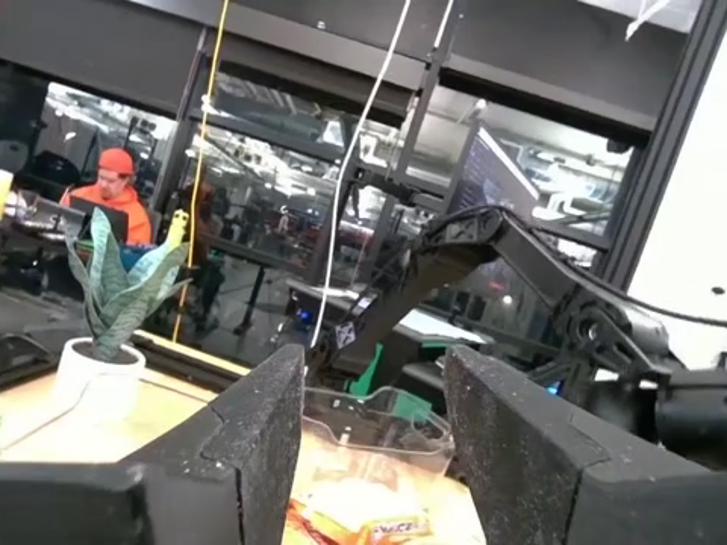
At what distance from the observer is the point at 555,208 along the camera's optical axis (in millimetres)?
3652

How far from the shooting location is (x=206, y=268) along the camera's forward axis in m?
3.618

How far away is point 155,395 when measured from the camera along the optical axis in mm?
700

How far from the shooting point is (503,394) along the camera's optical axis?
0.081 metres

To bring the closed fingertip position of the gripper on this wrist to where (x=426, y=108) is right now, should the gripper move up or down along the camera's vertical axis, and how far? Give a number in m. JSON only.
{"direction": "up", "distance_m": 1.179}

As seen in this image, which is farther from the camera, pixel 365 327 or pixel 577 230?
pixel 577 230

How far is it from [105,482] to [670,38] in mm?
4324

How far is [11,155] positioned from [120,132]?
0.822 metres

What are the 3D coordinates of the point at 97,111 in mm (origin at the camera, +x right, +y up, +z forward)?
(-1903, 1155, 3364)

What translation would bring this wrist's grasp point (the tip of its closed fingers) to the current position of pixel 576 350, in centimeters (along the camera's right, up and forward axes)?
(18.0, -4.7, 32.4)

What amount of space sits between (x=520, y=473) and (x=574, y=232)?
12.816 ft

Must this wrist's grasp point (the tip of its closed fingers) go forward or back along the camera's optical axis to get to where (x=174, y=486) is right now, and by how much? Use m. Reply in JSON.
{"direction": "back", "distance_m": 0.071}

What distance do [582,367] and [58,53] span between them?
4.009m

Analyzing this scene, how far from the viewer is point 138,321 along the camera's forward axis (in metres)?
0.587

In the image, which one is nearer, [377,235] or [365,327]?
[365,327]

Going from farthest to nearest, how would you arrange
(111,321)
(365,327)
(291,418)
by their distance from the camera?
(365,327) > (111,321) > (291,418)

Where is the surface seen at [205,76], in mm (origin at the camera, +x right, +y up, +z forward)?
(-1119, 1383, 3382)

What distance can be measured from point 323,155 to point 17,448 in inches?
128.15

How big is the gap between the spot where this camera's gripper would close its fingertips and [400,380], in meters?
1.131

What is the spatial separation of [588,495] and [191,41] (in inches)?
151.23

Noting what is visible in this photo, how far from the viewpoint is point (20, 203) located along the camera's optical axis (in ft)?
7.063

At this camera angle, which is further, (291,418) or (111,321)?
(111,321)

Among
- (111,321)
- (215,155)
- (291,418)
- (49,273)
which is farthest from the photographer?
(215,155)

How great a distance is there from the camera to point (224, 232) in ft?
11.762

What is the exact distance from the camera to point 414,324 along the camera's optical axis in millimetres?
1327

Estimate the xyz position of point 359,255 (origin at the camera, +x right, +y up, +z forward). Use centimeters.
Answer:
(-3.4, 11.8, 337.2)

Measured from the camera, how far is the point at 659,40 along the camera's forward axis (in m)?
3.465
